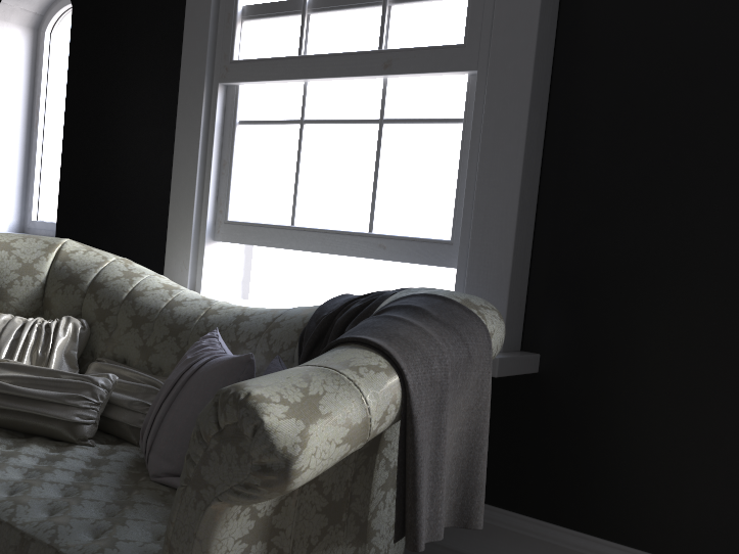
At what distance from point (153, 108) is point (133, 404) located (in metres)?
1.92

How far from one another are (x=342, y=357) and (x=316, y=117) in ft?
6.83

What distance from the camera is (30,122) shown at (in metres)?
5.79

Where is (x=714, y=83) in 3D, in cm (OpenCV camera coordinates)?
(108, -61, 291)

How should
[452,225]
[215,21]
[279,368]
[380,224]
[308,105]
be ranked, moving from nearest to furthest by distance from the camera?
[279,368] → [452,225] → [380,224] → [308,105] → [215,21]

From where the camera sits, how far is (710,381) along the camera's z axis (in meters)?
2.89

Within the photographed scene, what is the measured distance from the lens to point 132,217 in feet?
15.3

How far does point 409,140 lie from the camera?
11.7 feet

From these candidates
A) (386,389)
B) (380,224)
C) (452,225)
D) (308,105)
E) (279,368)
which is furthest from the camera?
(308,105)

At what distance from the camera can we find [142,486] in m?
2.69

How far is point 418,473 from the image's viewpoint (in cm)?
197

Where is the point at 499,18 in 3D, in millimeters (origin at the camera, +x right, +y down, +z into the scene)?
(453, -904, 3226)

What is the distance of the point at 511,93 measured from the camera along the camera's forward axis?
10.5 feet

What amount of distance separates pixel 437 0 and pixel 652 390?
5.33 ft

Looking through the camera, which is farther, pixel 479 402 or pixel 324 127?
pixel 324 127

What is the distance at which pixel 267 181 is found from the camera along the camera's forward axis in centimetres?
404

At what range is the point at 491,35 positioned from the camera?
329 cm

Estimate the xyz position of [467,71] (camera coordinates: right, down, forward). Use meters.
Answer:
(0.35, -0.75, 3.33)

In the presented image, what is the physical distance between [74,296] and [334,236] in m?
1.12

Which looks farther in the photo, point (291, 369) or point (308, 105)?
point (308, 105)

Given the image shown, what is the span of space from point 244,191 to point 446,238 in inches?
43.8

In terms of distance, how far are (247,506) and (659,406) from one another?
1626 millimetres

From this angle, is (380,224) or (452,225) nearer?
(452,225)
